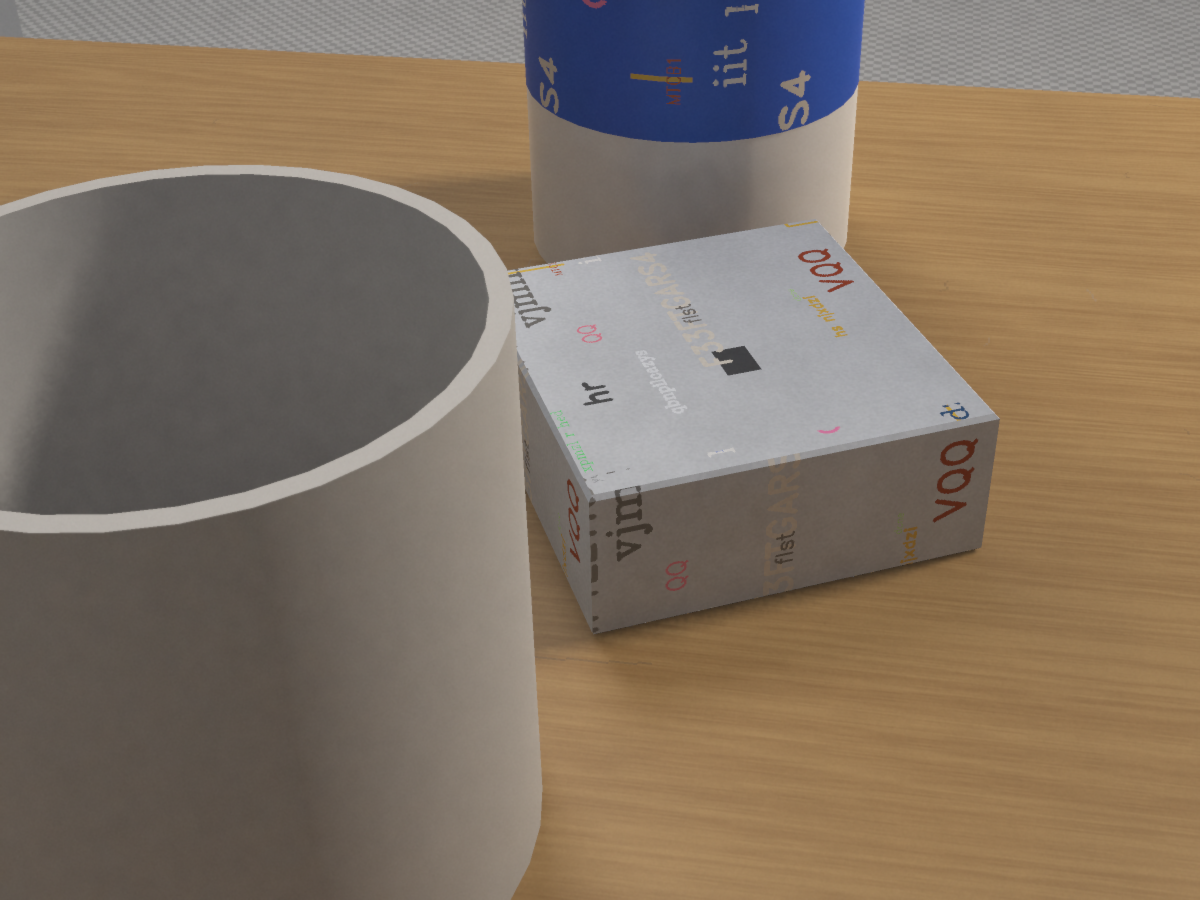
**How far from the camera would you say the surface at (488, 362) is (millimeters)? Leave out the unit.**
190

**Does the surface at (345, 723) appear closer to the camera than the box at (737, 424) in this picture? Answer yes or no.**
Yes.

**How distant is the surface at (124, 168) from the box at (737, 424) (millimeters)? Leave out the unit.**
227

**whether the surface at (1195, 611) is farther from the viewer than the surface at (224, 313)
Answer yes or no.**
Yes.

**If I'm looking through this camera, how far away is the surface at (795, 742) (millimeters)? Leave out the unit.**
258

